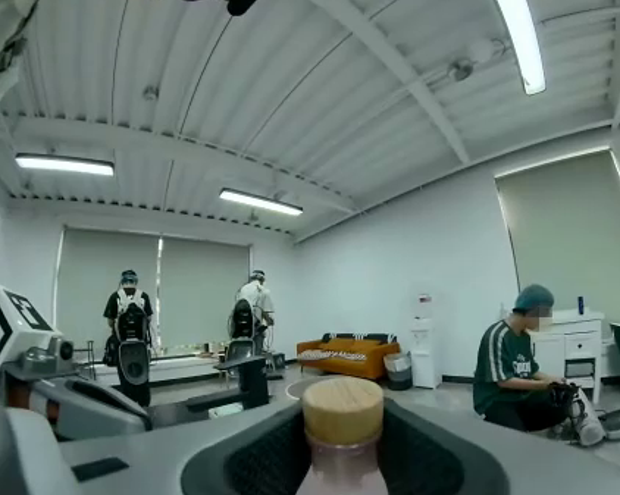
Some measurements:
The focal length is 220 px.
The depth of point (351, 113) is 2141 mm.
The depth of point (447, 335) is 2406 mm.
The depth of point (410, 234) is 3137 mm.
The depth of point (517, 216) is 2006 mm.
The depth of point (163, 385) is 3028 mm.
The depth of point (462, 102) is 1778 mm.
